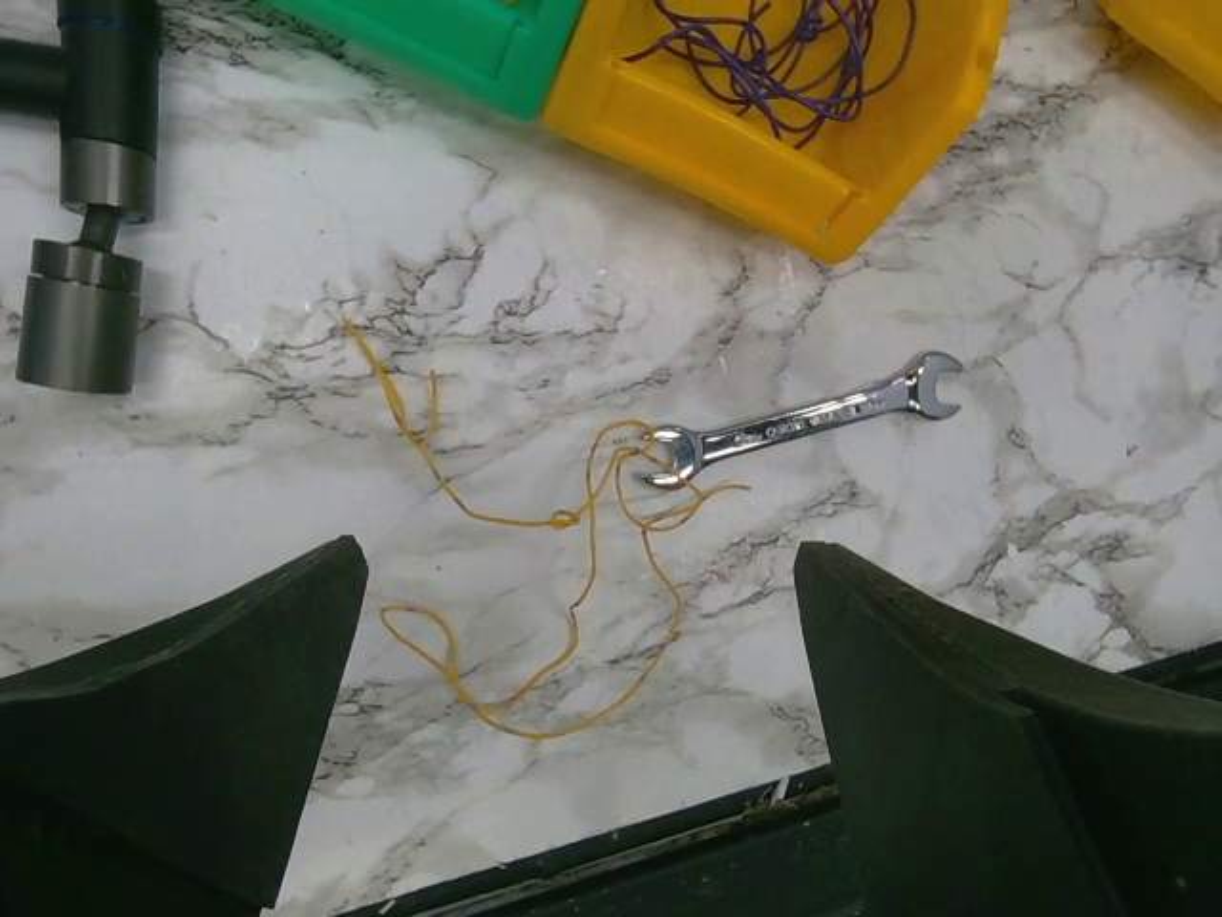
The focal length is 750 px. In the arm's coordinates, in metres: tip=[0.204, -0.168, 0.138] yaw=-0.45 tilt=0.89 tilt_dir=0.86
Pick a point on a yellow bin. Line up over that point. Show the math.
Yellow bin: pixel (642, 113)
Where the gripper would land: (492, 512)
Gap right in the image: about 0.041 m
Gap up in the image: about 0.127 m
Image right, in the arm's axes = (cos(yaw), sin(yaw)) = (cos(-0.45), sin(-0.45)) = (0.900, -0.435)
Image up, in the arm's axes = (-sin(yaw), cos(yaw)) = (0.435, 0.900)
Move = gap right * image right + gap up * image up = 0.041 * (0.900, -0.435) + 0.127 * (0.435, 0.900) = (0.092, 0.096) m
Target = tip + move = (0.204, -0.168) + (0.092, 0.096) = (0.296, -0.072) m
Length of the move = sqrt(0.092^2 + 0.096^2) = 0.133 m
Lined up before the move (within 0.02 m)? 0.133 >= 0.02, so no
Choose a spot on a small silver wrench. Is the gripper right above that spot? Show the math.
Small silver wrench: pixel (909, 390)
Where the gripper would land: (492, 512)
Gap right in the image: about 0.175 m
Gap up in the image: about 0.048 m
Image right, in the arm's axes = (cos(yaw), sin(yaw)) = (cos(-0.45), sin(-0.45)) = (0.900, -0.435)
Image up, in the arm's axes = (-sin(yaw), cos(yaw)) = (0.435, 0.900)
Move = gap right * image right + gap up * image up = 0.175 * (0.900, -0.435) + 0.048 * (0.435, 0.900) = (0.178, -0.033) m
Target = tip + move = (0.204, -0.168) + (0.178, -0.033) = (0.382, -0.201) m
Length of the move = sqrt(0.178^2 + (-0.033)^2) = 0.181 m
Lined up (within 0.02 m)? 0.181 >= 0.02, so no
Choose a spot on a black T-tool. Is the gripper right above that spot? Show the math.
Black T-tool: pixel (96, 81)
Where the gripper would land: (492, 512)
Gap right in the image: about -0.114 m
Gap up in the image: about 0.126 m
Image right, in the arm's axes = (cos(yaw), sin(yaw)) = (cos(-0.45), sin(-0.45)) = (0.900, -0.435)
Image up, in the arm's axes = (-sin(yaw), cos(yaw)) = (0.435, 0.900)
Move = gap right * image right + gap up * image up = -0.114 * (0.900, -0.435) + 0.126 * (0.435, 0.900) = (-0.048, 0.163) m
Target = tip + move = (0.204, -0.168) + (-0.048, 0.163) = (0.156, -0.005) m
Length of the move = sqrt((-0.048)^2 + 0.163^2) = 0.170 m
Lined up (within 0.02 m)? 0.170 >= 0.02, so no
